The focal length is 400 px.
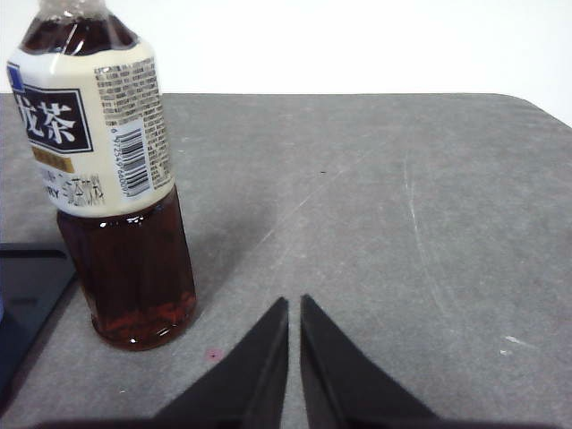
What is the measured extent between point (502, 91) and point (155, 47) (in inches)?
22.66

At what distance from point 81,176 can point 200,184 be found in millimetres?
240

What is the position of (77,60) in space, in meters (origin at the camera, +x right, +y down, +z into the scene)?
(-0.082, -0.061, 0.161)

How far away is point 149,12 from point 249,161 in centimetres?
32.4

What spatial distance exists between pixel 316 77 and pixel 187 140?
26.6 cm

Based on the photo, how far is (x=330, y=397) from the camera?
2.89 inches

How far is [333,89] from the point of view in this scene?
0.68 metres

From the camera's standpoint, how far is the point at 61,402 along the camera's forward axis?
0.728ft

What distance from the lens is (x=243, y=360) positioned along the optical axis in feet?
0.28

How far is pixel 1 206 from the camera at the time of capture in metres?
0.38

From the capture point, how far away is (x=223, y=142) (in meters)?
0.51

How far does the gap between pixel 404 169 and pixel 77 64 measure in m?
0.36

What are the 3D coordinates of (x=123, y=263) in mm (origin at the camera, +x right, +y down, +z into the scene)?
(-86, 26, 215)

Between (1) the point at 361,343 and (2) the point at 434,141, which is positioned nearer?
(1) the point at 361,343

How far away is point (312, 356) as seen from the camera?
0.299ft

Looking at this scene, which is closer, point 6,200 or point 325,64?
point 6,200

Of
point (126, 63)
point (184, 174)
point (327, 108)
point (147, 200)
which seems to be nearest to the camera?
point (126, 63)

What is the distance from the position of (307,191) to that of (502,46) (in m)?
0.46

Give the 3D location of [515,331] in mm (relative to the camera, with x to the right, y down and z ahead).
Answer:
(151, 77, 264)

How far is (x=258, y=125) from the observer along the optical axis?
560mm

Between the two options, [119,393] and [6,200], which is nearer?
[119,393]

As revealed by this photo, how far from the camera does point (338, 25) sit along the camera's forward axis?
62.3cm

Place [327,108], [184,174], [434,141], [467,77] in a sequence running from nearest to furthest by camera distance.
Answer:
[184,174] < [434,141] < [327,108] < [467,77]
